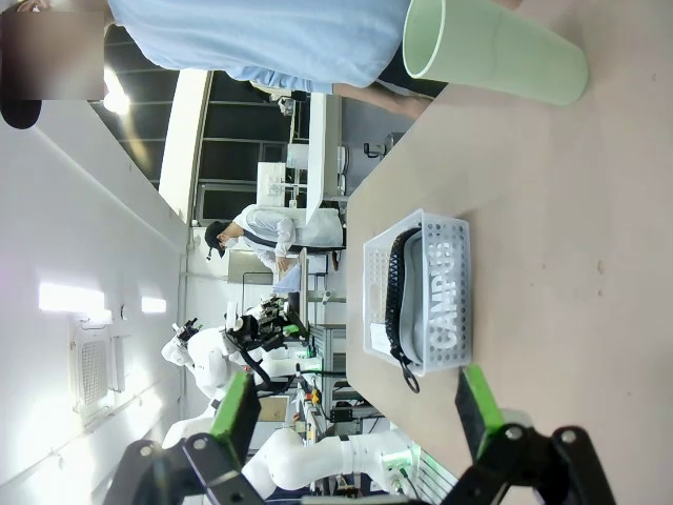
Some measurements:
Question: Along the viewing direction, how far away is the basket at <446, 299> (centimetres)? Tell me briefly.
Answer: The camera sees the basket at <446, 299> at a depth of 47.6 centimetres.

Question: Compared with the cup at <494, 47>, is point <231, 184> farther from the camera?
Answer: Yes.

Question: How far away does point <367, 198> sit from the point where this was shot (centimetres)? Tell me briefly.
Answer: The estimated depth of point <367, 198> from the camera is 100.6 centimetres.

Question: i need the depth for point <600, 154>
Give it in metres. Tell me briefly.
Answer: From the lens, point <600, 154> is about 0.258 metres away.

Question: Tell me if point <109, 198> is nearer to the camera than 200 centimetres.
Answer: No.

